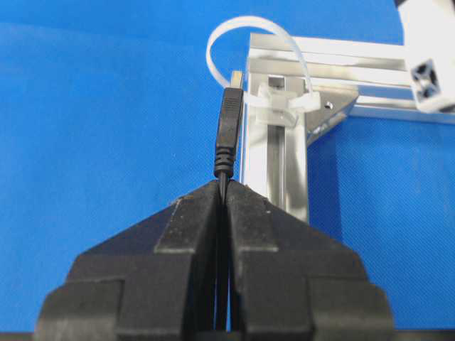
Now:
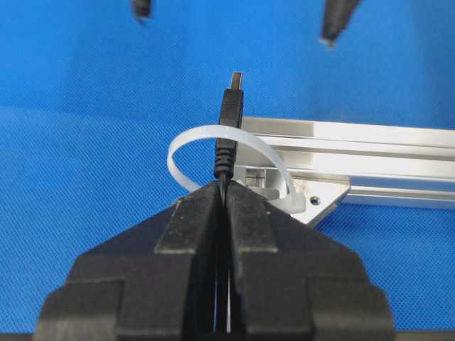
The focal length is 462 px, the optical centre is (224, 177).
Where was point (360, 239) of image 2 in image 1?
[366, 145]
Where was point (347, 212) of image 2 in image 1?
[355, 123]
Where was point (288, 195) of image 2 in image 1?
[304, 95]
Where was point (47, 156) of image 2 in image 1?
[90, 74]
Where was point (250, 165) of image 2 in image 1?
[271, 75]
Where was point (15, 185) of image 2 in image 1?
[63, 97]
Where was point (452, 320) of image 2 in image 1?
[444, 212]
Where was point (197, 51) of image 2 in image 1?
out of view
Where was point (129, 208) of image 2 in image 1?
[163, 117]
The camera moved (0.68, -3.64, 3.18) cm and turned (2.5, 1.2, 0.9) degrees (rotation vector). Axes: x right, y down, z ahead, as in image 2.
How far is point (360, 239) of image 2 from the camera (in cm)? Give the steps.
Match in image 1: (366, 145)
Lens distortion: small
Without the rotation = (366, 145) rotated by (-2.5, -1.2, -0.9) degrees = (355, 163)
Parallax in y = 163 - 239 = -76 px
Pixels from centre = 163 - 177 = -14 px
Depth = (focal length * move down - pixels from centre * move ahead) / parallax = (462 * (-3.64) - (-14) * 3.18) / (-76) = (-1681.68 - (-44.52)) / (-76) = -1637.16 / (-76) = 21.5 cm
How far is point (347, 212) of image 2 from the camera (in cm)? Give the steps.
Match in image 1: (355, 123)
Lens distortion: small
Without the rotation = (355, 123) rotated by (-2.5, -1.2, -0.9) degrees = (343, 142)
Parallax in y = 142 - 212 = -70 px
Pixels from centre = 142 - 177 = -35 px
Depth = (focal length * move down - pixels from centre * move ahead) / parallax = (462 * (-3.64) - (-35) * 3.18) / (-70) = (-1681.68 - (-111.3)) / (-70) = -1570.38 / (-70) = 22.4 cm
